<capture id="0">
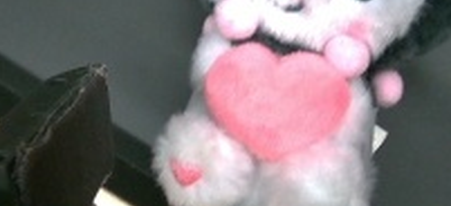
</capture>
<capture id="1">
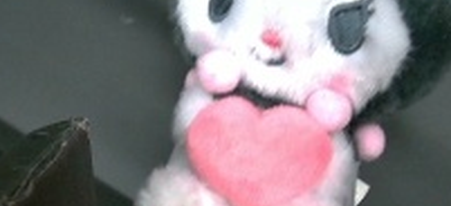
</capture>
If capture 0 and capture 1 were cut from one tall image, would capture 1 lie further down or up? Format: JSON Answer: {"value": "up"}
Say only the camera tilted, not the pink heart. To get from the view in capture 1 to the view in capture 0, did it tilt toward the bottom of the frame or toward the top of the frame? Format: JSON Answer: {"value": "toward the bottom of the frame"}
